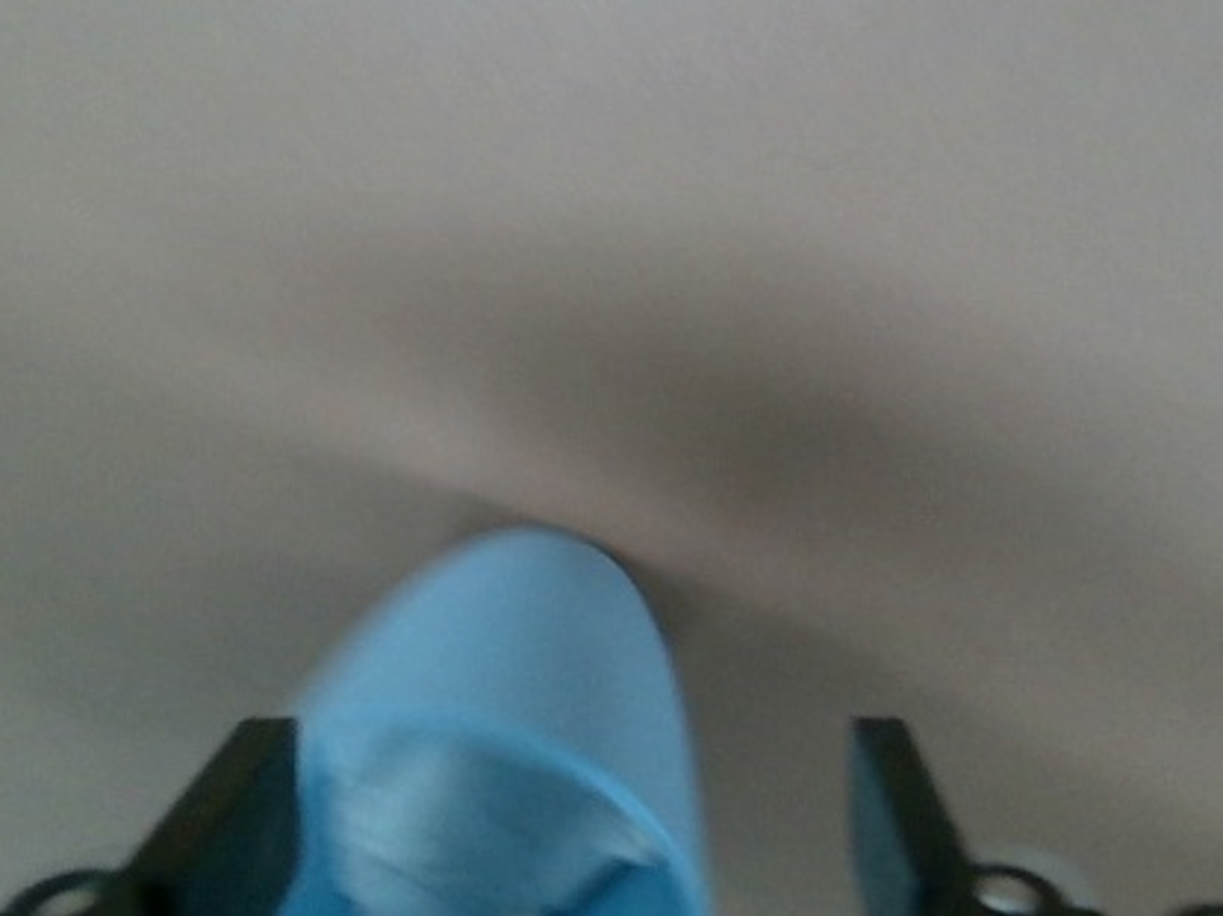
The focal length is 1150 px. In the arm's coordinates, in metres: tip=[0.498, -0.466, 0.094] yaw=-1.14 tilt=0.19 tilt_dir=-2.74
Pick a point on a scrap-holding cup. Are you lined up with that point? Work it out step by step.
Scrap-holding cup: at (531, 655)
Where the gripper would land: (574, 752)
Gap right in the image ≈ -0.009 m
Gap up in the image ≈ -0.001 m
Image right, in the arm's axes = (cos(yaw), sin(yaw)) = (cos(-1.14), sin(-1.14)) = (0.418, -0.909)
Image up, in the arm's axes = (-sin(yaw), cos(yaw)) = (0.909, 0.418)
Move = gap right × image right + gap up × image up = -0.009 × (0.418, -0.909) + (-0.001) × (0.909, 0.418) = (-0.005, 0.008) m
Target = tip + move = (0.498, -0.466) + (-0.005, 0.008) = (0.493, -0.458) m
Distance to move = √((-0.005)² + 0.008²) = 0.009 m
Lined up (within 0.02 m)? 0.009 < 0.02, so yes
